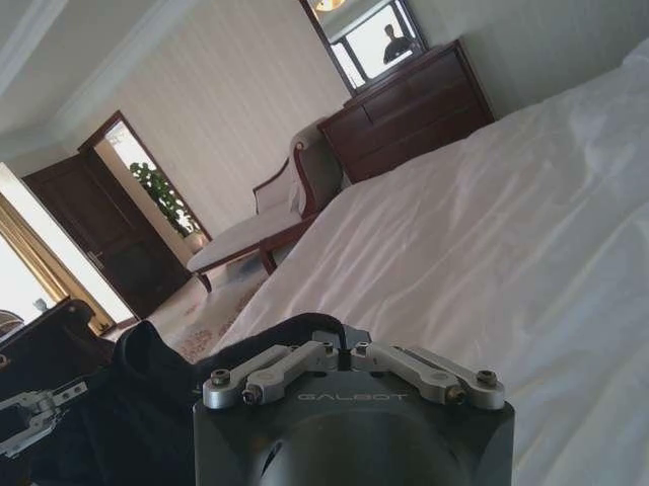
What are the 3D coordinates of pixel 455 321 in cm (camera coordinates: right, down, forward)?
(19.3, 10.6, 56.2)

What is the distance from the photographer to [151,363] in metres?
0.381

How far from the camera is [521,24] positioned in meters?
2.735

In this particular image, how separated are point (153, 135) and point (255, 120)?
1.260 meters

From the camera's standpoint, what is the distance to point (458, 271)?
0.669 m

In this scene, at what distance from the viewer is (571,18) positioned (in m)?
2.631

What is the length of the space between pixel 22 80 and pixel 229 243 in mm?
2199

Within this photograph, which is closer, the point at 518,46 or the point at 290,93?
the point at 518,46

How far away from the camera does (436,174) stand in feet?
3.870

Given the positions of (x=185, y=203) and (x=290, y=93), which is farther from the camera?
(x=185, y=203)

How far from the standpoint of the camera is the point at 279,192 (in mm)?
3910

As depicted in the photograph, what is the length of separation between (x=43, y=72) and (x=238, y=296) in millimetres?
2573

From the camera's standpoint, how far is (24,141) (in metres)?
4.274

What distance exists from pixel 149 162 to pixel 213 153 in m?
0.922

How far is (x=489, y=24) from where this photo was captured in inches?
110.16

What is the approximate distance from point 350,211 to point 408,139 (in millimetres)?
1792

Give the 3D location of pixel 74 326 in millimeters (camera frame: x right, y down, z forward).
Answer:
(-1874, 612, 3021)

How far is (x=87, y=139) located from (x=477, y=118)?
4.193 metres

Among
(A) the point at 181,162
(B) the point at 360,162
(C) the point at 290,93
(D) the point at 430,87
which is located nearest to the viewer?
(D) the point at 430,87

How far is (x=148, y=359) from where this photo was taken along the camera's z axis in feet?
1.258

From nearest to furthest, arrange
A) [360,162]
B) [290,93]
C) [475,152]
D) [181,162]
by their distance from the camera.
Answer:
[475,152], [360,162], [290,93], [181,162]

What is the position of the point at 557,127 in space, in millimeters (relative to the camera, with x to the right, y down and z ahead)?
(605, -305, 1000)

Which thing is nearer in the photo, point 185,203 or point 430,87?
point 430,87
